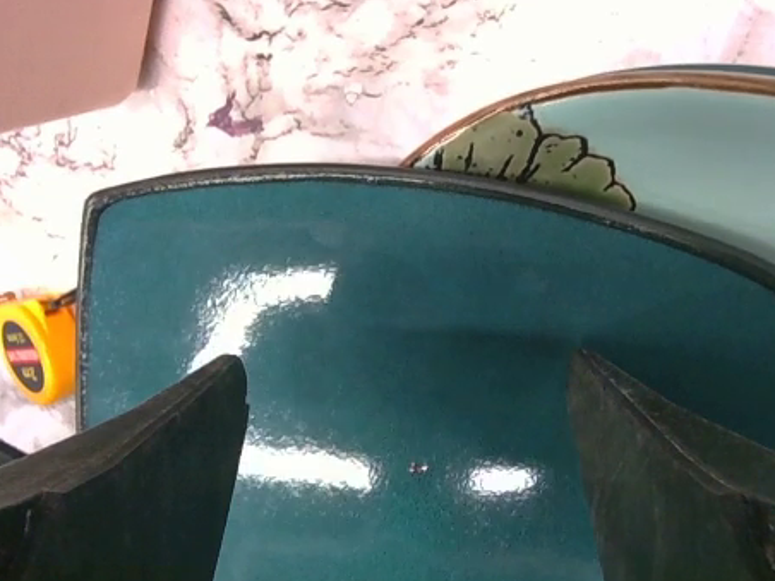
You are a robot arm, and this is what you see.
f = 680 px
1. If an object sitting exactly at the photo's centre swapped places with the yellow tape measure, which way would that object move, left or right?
Left
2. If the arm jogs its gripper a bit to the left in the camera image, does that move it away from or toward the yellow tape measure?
Toward
